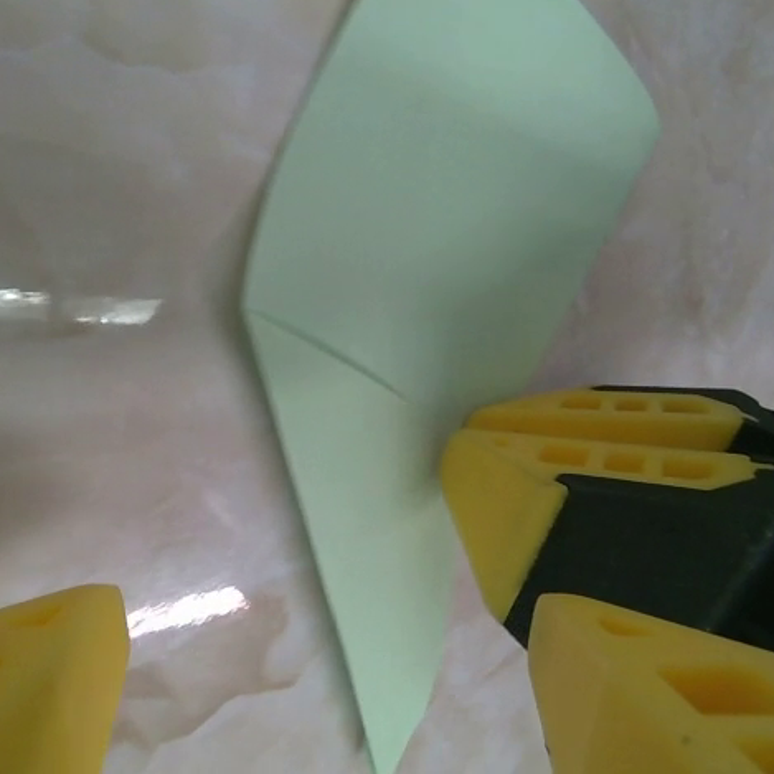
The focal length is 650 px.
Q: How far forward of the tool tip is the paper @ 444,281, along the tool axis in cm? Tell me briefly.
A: 8.2 cm.
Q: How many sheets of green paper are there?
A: One
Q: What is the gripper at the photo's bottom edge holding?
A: Nothing, its jaws are open
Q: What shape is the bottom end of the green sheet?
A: It narrows to a point.
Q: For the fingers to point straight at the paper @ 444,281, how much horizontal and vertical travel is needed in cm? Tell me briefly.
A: 2.7 cm right and 2.5 cm up, roughly.
